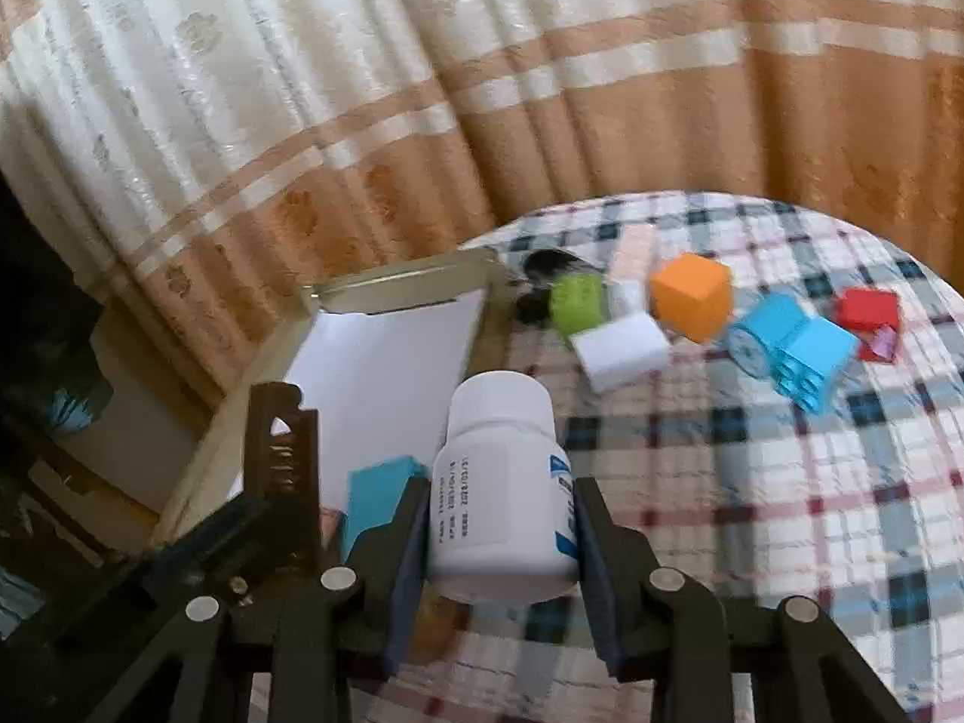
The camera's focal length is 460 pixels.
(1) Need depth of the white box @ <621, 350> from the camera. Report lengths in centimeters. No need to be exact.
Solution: Its depth is about 27 cm.
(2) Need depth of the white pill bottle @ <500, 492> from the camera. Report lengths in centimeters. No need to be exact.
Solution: Its depth is about 10 cm.
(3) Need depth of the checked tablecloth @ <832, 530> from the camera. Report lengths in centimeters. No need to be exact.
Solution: Its depth is about 16 cm.
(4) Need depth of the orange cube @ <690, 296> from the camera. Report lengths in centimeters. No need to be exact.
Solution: Its depth is about 25 cm.
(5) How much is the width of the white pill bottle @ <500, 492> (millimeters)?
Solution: Approximately 33 mm.
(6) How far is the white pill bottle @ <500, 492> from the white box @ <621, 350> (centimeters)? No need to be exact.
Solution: It's about 19 cm.
